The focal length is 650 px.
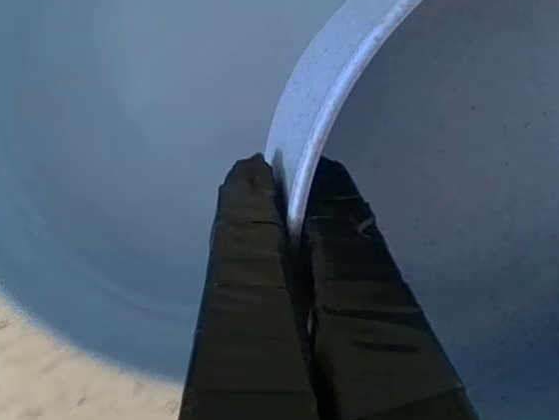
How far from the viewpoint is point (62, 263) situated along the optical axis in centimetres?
19.5

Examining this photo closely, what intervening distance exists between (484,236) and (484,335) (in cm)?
2.8

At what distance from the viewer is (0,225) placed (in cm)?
18.6

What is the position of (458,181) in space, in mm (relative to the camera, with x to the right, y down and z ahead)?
(47, -8, 177)

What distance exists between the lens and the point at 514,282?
0.18 metres

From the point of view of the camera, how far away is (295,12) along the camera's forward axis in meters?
0.23

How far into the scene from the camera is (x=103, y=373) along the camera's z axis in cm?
20.1

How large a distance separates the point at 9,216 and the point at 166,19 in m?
0.08

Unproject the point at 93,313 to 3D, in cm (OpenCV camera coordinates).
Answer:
(-5.6, 3.1, 19.1)

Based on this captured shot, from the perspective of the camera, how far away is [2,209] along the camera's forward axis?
18.9 cm

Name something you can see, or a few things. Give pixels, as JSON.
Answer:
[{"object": "plate", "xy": [91, 90]}]

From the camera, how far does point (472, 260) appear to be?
0.18 meters

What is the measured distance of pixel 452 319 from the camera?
187 millimetres
